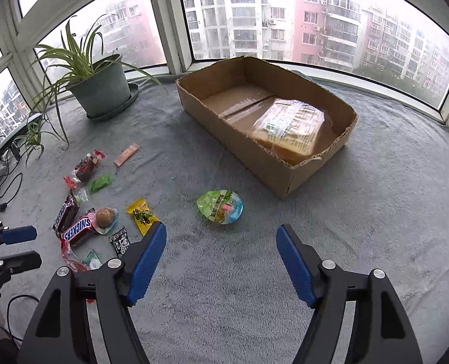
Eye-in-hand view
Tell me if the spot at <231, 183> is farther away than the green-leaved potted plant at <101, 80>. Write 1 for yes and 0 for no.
0
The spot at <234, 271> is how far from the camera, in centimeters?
17.8 centimeters or so.
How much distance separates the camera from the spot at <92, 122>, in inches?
Around 14.5 inches.
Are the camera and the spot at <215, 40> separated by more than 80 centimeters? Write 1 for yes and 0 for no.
0
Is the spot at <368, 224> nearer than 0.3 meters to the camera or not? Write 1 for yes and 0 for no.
1
